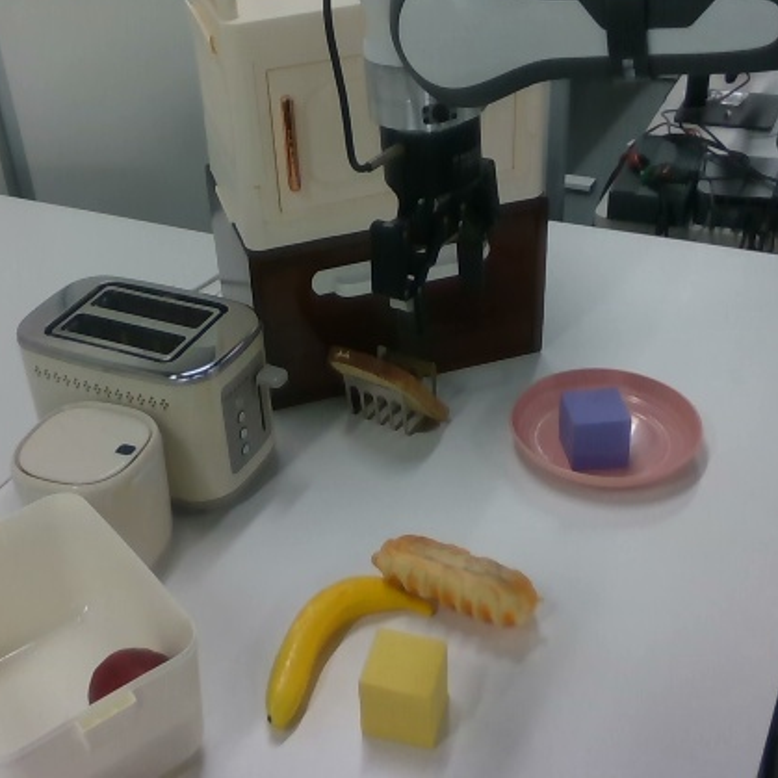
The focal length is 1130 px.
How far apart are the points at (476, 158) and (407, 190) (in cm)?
5.5
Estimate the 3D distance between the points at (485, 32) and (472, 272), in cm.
33.2
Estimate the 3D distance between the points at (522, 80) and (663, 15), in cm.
8.8
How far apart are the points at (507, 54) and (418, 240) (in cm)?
24.2
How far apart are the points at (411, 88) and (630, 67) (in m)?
0.195
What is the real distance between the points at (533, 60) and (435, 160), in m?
0.182
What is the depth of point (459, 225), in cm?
89.2
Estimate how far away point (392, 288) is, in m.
0.850
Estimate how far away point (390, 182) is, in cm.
85.2
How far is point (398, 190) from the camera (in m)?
0.847
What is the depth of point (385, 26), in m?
0.777
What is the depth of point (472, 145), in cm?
82.7
